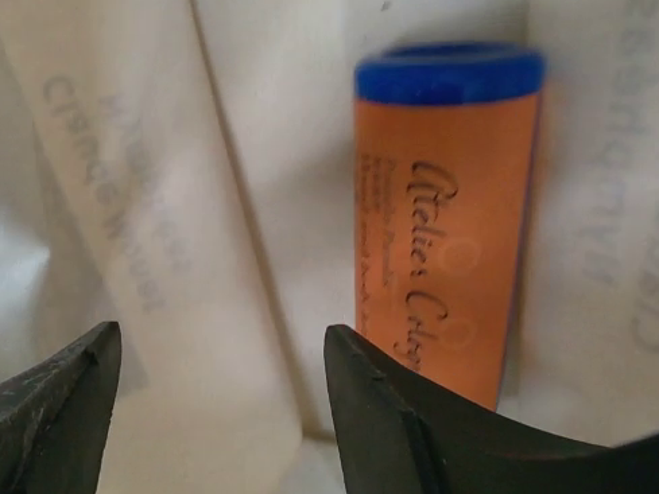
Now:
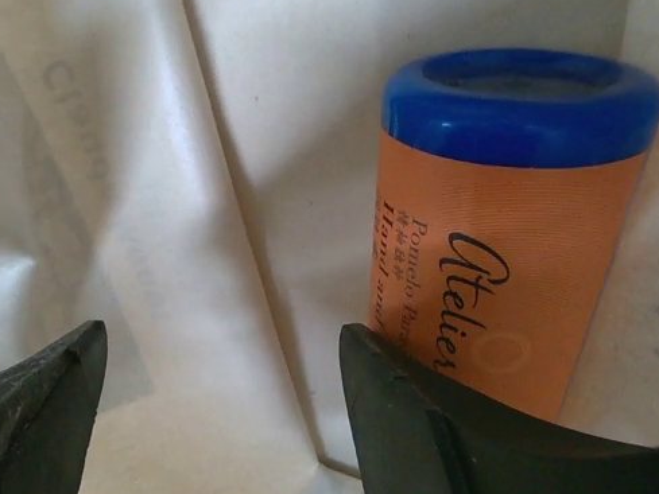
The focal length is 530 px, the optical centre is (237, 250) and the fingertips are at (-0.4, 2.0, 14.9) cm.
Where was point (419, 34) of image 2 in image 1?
[374, 36]
